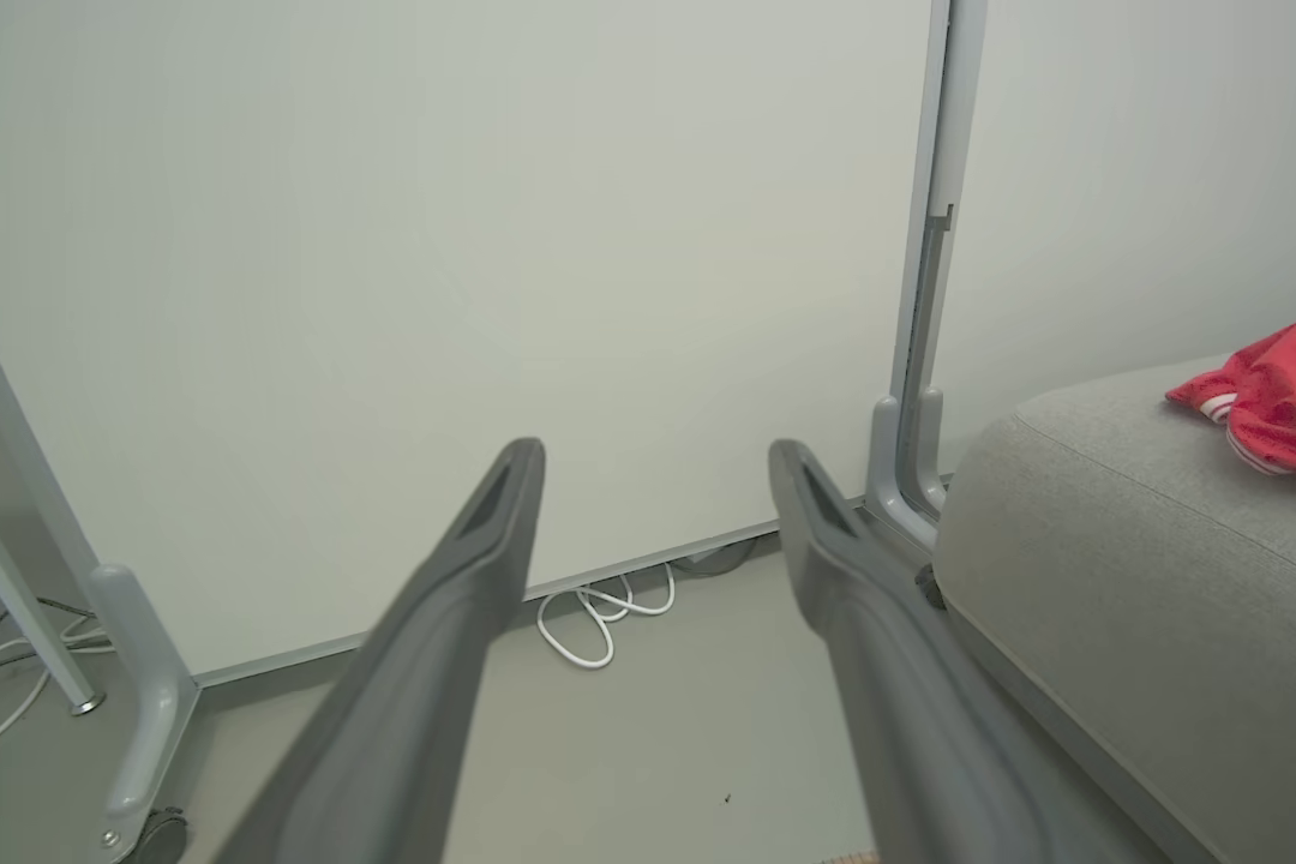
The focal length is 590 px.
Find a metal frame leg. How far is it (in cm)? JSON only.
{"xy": [149, 655], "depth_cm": 61.7}
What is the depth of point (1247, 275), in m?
1.005
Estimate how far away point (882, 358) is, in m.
0.828
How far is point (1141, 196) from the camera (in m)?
0.856
